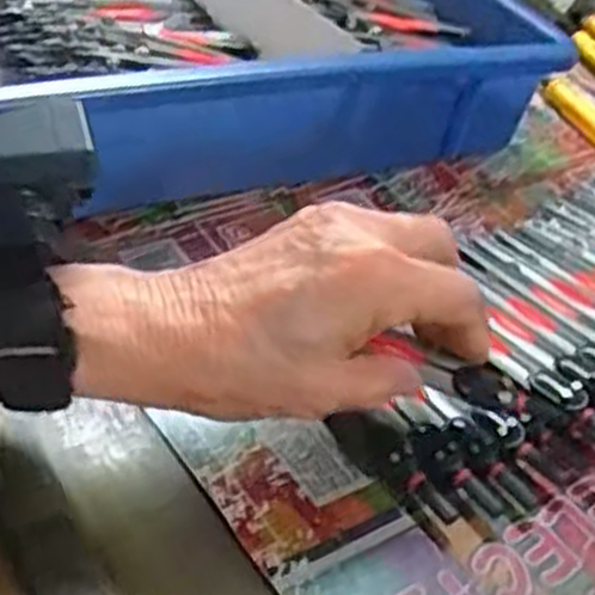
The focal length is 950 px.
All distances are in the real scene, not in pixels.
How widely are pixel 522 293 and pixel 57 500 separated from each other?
0.742 ft

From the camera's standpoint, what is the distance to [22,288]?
0.901 feet

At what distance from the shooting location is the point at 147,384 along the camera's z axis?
289mm

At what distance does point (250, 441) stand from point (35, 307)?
115 millimetres

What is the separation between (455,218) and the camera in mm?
502

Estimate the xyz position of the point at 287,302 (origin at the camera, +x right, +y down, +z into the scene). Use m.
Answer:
(-0.003, 0.002, 0.293)

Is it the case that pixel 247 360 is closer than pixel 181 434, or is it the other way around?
pixel 247 360

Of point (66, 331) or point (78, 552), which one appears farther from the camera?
point (78, 552)

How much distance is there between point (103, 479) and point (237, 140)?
7.18 inches

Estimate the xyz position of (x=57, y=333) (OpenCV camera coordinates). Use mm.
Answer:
(-70, 11, 272)

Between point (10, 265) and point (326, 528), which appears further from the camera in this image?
point (326, 528)

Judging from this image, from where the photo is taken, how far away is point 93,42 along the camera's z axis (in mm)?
457

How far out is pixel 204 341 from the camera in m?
0.286

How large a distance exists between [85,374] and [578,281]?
257 mm

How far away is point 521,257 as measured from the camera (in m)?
0.458

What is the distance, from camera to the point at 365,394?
0.324 metres

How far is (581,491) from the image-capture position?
37.4 cm

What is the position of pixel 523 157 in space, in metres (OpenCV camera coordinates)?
(0.132, -0.083, 0.567)

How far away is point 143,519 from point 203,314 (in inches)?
3.19

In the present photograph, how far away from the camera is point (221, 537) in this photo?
12.78 inches

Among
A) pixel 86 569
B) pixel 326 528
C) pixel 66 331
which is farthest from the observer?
pixel 326 528

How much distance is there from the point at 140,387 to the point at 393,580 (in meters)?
0.110

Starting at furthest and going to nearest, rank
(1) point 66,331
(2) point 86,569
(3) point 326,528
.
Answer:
(3) point 326,528
(2) point 86,569
(1) point 66,331
